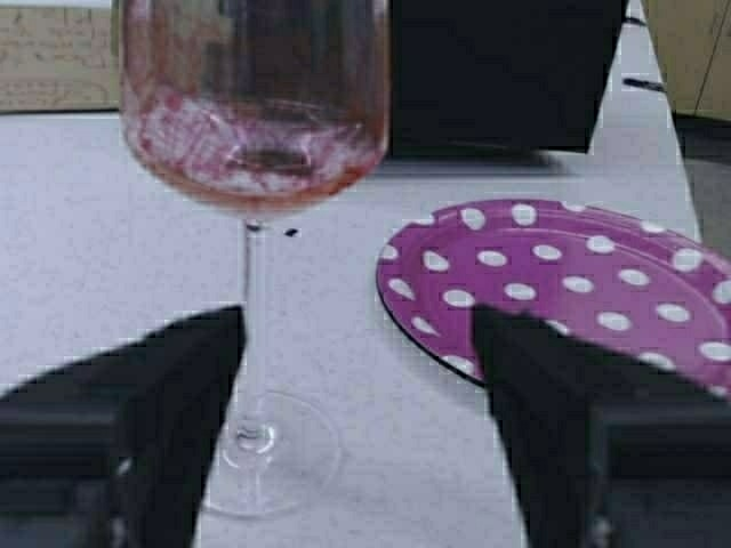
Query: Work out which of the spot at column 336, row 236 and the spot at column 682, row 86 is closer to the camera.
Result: spot at column 336, row 236
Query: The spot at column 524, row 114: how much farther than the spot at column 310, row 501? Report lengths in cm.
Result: 28.4
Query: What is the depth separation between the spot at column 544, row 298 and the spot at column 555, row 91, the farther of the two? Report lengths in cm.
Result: 15.6
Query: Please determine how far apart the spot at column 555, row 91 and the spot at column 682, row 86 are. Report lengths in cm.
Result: 300.2
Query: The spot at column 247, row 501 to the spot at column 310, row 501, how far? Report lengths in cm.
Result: 2.3
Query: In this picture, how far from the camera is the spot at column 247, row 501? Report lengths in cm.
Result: 28.0
